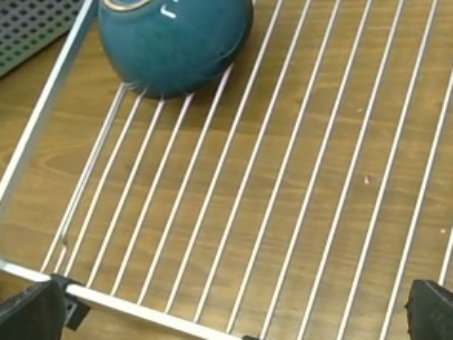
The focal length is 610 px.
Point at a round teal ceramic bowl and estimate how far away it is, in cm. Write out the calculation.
Position in the image: (176, 10)
Edge pixels: (99, 20), (251, 20)
Size in pixels = 251 - 99 = 152 px
True size ≈ 11.1 cm
Distance from the camera = focal length × true size / size in pixels = 610 × 11.1 / 152 = 44.5 cm
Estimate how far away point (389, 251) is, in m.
0.398
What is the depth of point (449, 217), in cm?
39.1
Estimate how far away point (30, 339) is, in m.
0.130
